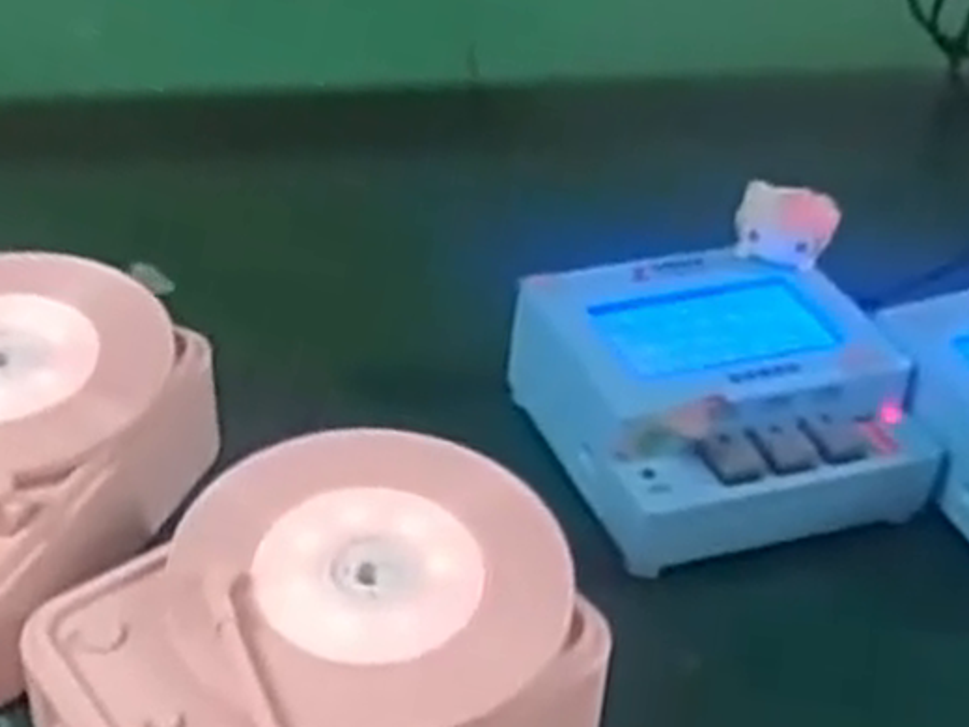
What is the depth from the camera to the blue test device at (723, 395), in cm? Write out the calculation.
Edges: (508, 381), (908, 381)
Physical span across the line of sight ≈ 12.6 cm
Span in the image = 908 − 508 = 400 px
Focal length ≈ 1470 px
Distance from the camera = focal length × physical span / span in the image = 1470 × 12.6 / 400 = 46.3 cm
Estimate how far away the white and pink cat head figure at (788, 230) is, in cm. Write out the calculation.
Edges: (735, 212), (833, 235)
Physical span across the line of sight ≈ 3.3 cm
Span in the image = √((833 − 735)² + (235 − 212)²) = 101 px
Distance from the camera = focal length × physical span / span in the image = 1470 × 3.3 / 101 = 48.0 cm
